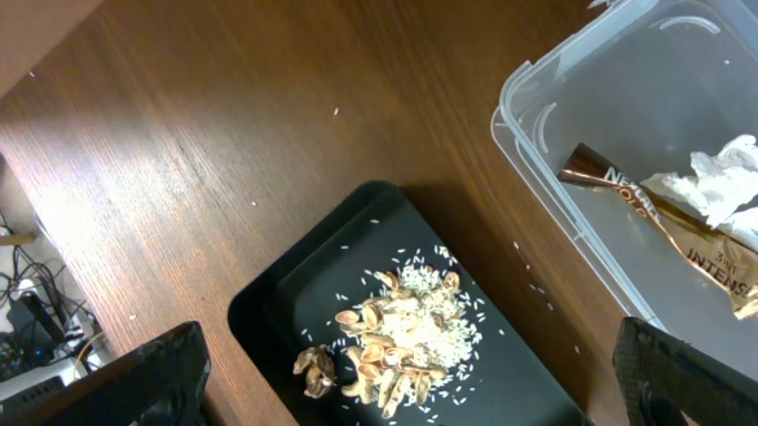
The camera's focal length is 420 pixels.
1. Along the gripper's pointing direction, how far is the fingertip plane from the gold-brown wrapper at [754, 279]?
5.9 in
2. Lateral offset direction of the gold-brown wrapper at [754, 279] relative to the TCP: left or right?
right
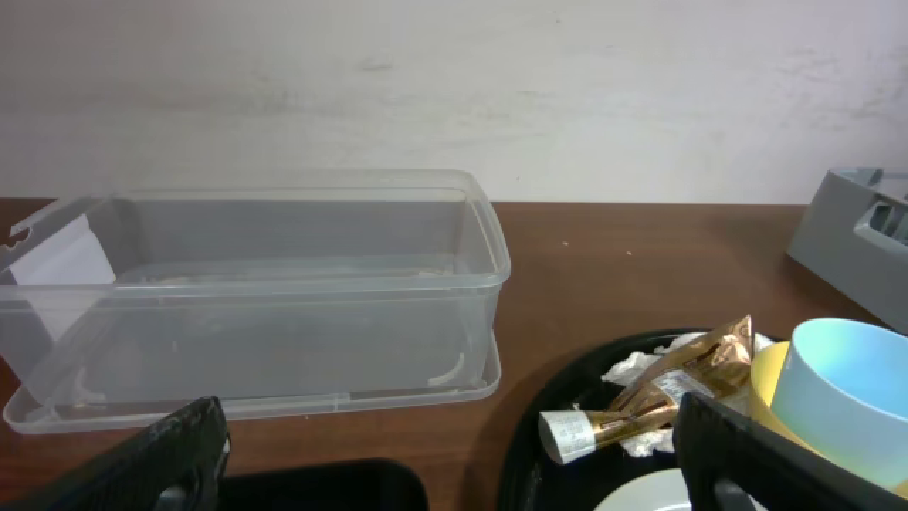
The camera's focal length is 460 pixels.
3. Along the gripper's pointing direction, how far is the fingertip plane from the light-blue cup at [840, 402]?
3.8 in
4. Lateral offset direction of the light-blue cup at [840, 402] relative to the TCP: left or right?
right
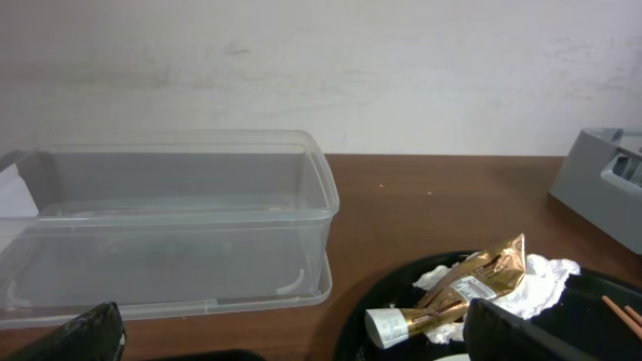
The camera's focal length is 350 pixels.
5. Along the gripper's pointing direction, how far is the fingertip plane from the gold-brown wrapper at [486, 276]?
6.7 in
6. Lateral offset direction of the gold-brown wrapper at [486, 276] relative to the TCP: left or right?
right
